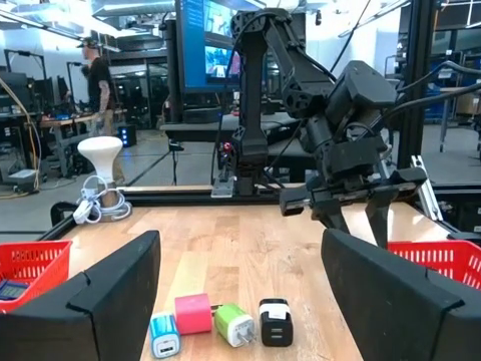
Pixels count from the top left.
How wide should I open the fingers to get around the pink charger at (192, 305)?
[A] 56 mm
[B] 80 mm
[C] 39 mm
C
How far is the blue charger at (163, 331) away from the pink charger at (192, 305)?
[A] 45 mm
[B] 63 mm
[C] 127 mm
[D] 90 mm
A
What's the camera depth reading for the pink charger at (192, 305)?
[A] 643 mm
[B] 370 mm
[C] 122 mm
[D] 212 mm
B
